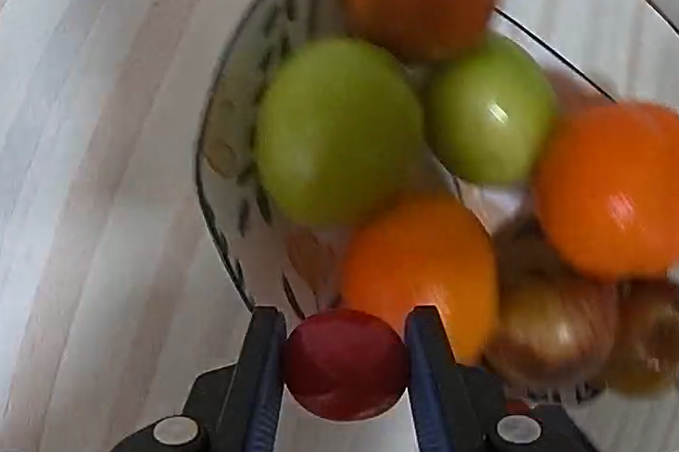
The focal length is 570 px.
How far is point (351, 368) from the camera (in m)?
0.11
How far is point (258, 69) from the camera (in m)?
0.19
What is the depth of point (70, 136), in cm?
17.7
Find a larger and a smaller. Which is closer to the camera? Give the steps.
Larger: at (337, 128), depth ≈ 16.4 cm
Smaller: at (490, 109), depth ≈ 19.2 cm
Comparison: 16.4 < 19.2
Closer to the camera: larger
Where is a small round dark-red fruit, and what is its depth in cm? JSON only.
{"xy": [344, 364], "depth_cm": 10.8}
